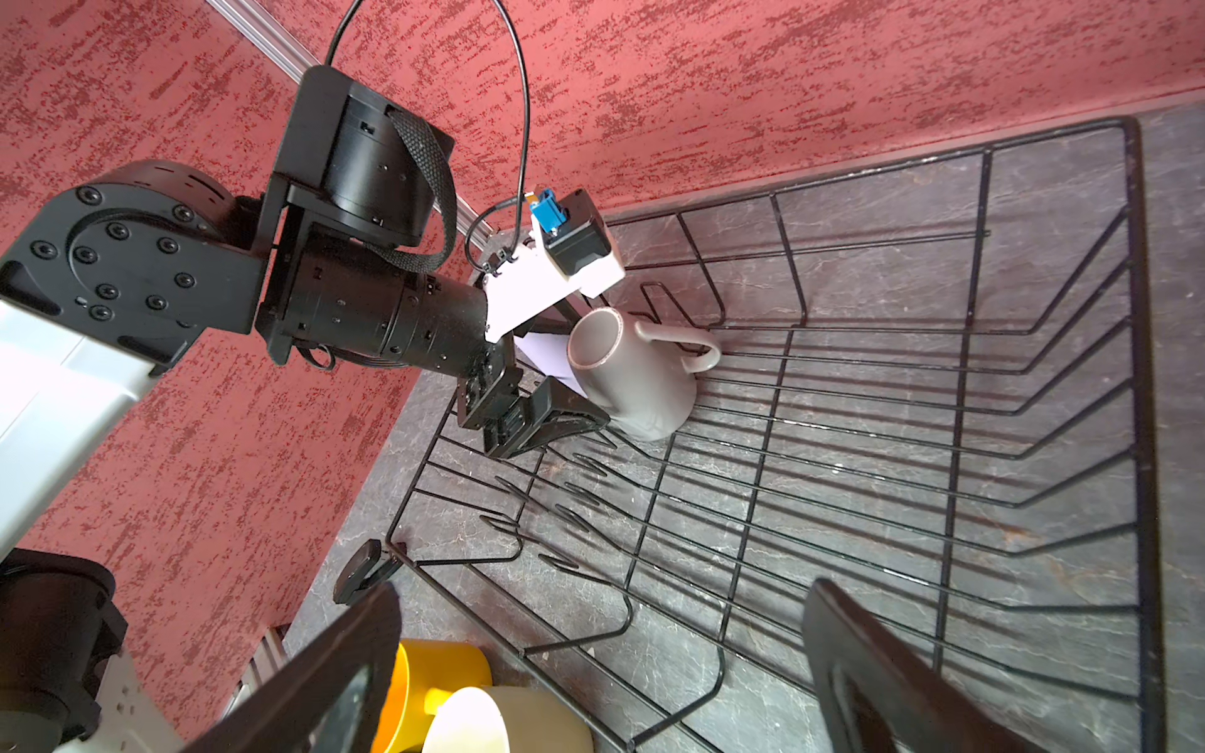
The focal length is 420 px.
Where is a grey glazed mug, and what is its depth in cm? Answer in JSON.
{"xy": [633, 372], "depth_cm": 31.4}
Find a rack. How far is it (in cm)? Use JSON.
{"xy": [914, 445], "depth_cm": 28.6}
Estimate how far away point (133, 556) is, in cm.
55.2
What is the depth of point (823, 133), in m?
0.426
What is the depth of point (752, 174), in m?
0.501
